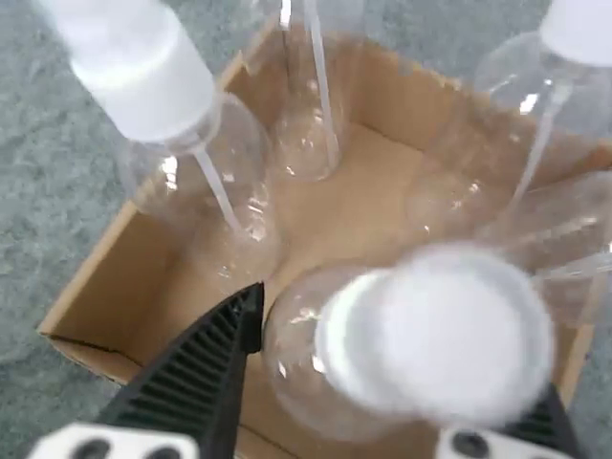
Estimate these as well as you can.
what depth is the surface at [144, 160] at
13.2 cm
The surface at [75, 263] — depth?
26.7 cm
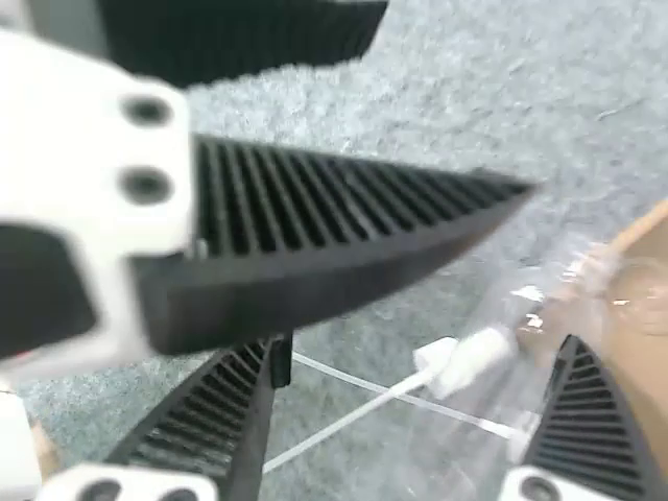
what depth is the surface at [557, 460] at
9.7 cm
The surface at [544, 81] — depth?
34.1 cm
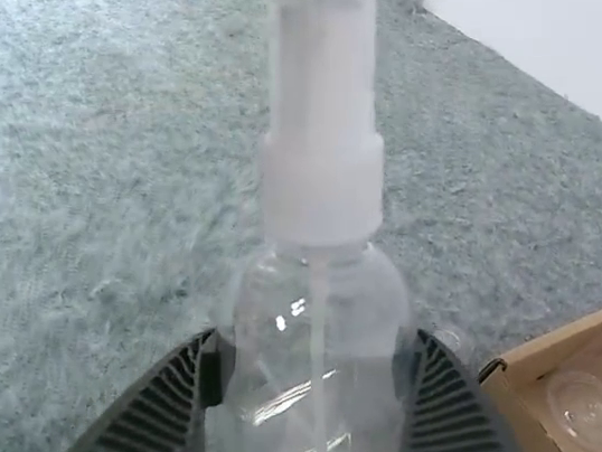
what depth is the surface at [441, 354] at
10.7 cm
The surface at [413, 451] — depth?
8.1 cm
